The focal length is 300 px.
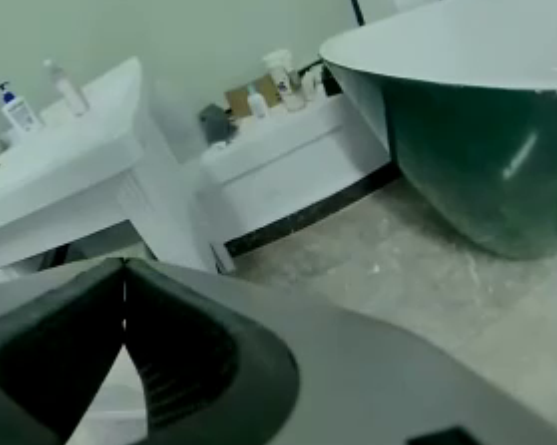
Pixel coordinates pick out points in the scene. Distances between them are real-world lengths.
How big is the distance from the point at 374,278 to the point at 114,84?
931mm

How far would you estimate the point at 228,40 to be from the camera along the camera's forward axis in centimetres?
89.9

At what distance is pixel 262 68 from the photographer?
1.005 meters

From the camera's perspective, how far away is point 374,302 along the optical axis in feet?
3.121

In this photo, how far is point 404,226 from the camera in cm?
109.1

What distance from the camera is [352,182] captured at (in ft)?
3.862

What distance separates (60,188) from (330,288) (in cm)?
84.9

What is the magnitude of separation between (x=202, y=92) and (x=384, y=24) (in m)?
0.613

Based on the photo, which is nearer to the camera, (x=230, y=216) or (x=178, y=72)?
(x=178, y=72)

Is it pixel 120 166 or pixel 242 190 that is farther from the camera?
pixel 242 190

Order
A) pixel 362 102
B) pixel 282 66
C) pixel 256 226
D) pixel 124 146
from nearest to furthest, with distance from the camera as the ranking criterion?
pixel 124 146 → pixel 362 102 → pixel 282 66 → pixel 256 226

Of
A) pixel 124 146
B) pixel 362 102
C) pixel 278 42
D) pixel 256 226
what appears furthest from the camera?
pixel 256 226

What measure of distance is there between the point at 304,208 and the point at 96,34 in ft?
3.093

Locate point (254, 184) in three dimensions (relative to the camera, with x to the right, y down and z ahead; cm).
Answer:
(-7.5, -12.2, 103.3)

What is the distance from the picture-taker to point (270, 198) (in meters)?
1.089

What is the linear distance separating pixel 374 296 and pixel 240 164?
21.66 inches

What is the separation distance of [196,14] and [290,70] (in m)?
0.356

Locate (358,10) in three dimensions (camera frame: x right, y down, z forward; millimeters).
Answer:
(365, -736, 1030)

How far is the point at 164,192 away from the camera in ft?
1.605

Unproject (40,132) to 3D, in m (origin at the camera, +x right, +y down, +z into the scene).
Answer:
(-0.604, -0.206, 0.600)

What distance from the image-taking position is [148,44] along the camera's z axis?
798mm

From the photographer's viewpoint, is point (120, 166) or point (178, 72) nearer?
point (120, 166)

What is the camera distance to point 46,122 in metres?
0.626
